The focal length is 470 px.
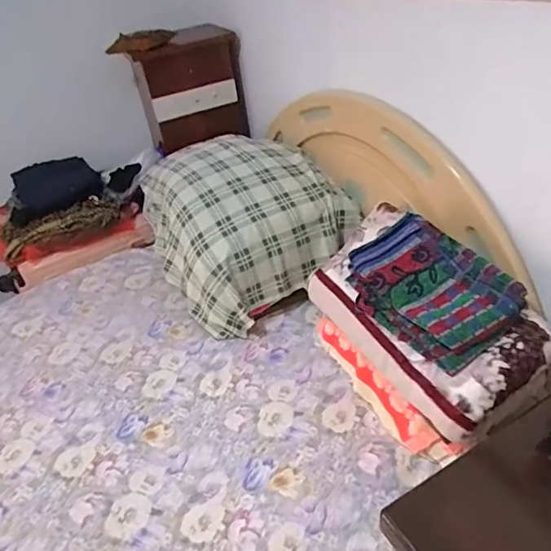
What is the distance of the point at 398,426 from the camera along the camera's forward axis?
1.11 metres

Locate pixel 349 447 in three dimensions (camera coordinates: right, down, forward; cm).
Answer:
(17.7, 41.3, 113.1)

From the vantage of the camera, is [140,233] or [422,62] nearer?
[422,62]

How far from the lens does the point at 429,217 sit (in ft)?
4.21

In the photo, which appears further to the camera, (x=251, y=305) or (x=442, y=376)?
(x=251, y=305)

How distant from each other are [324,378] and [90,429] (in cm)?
64.0

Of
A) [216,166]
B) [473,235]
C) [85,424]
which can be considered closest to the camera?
[473,235]

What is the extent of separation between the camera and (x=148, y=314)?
1.65 m

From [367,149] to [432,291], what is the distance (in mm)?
601

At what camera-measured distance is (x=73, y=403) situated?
131.7 centimetres

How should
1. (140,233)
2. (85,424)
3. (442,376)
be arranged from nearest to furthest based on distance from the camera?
(442,376) → (85,424) → (140,233)

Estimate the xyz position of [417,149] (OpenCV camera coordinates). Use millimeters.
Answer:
(368, -326, 1217)

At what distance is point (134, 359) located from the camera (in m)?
1.43

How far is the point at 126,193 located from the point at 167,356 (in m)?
0.80

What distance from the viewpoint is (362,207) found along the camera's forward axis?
154.7 cm

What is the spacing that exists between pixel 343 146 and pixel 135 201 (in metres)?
0.91

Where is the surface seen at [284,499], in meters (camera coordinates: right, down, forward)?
(0.019, 0.498, 1.046)

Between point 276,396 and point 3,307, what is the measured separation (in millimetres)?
1036

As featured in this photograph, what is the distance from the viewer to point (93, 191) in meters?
1.98

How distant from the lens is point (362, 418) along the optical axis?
120.0 cm

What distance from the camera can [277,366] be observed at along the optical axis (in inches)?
54.11

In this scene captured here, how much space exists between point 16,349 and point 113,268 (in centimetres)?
46.7
